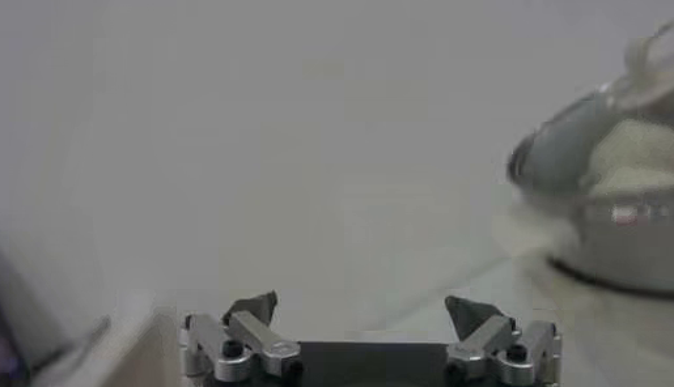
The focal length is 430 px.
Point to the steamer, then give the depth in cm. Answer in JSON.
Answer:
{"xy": [658, 237], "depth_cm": 23.3}

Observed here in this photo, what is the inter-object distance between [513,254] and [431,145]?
13.42 inches

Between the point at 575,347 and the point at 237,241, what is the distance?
1.507 ft

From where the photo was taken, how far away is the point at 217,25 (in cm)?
58.5

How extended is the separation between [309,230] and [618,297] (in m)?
0.43

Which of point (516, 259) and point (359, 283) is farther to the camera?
point (359, 283)

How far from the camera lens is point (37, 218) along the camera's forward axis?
64.8cm

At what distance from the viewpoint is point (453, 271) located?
65.7cm

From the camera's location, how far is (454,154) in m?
0.62

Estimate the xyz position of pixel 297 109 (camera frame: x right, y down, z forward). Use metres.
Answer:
(-0.055, -0.119, 0.610)

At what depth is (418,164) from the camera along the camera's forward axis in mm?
625

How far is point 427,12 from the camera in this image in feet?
1.88

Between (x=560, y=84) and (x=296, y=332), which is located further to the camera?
(x=296, y=332)

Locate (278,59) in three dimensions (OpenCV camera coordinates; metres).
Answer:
(-0.081, -0.184, 0.595)

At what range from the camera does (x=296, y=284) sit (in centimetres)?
66.3

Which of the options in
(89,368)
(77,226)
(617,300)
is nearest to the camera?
(617,300)

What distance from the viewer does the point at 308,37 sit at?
58.7 cm

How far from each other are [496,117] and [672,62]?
0.769 feet
